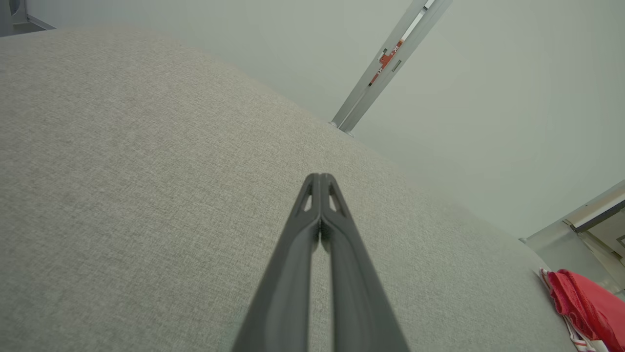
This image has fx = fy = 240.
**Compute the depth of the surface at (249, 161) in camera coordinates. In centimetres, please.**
25.8 cm

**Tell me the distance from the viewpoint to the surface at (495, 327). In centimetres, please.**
27.4 cm

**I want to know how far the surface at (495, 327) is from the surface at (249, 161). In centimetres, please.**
35.0 cm

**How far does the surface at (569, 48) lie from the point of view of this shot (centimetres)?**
60.6 cm

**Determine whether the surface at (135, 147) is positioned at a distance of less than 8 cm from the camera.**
no

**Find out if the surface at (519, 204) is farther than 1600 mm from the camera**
no

